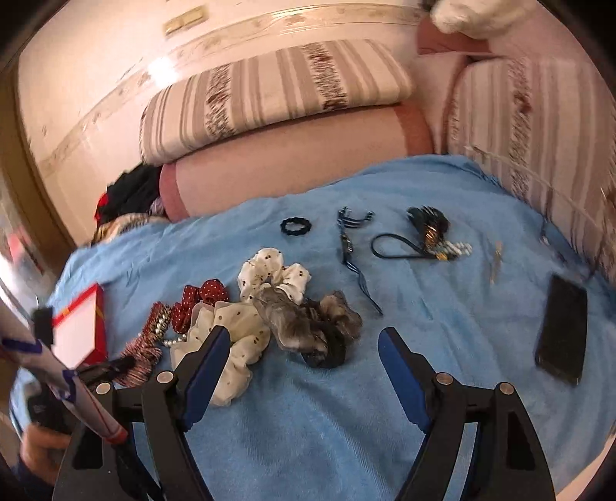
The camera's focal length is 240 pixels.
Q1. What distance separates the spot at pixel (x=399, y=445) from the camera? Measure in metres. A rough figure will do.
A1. Measured from the camera, the spot at pixel (x=399, y=445) is 0.14 m away.

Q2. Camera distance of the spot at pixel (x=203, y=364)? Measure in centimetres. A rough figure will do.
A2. The z-distance from the camera to the spot at pixel (x=203, y=364) is 8 cm.

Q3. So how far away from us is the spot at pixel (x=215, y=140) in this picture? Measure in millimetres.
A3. The distance from the camera to the spot at pixel (x=215, y=140) is 502 mm.

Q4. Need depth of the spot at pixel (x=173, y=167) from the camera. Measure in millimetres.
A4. In this image, the depth of the spot at pixel (x=173, y=167) is roughly 563 mm.

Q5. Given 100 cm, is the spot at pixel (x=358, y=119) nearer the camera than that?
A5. Yes

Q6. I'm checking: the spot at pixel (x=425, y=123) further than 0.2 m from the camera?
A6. Yes

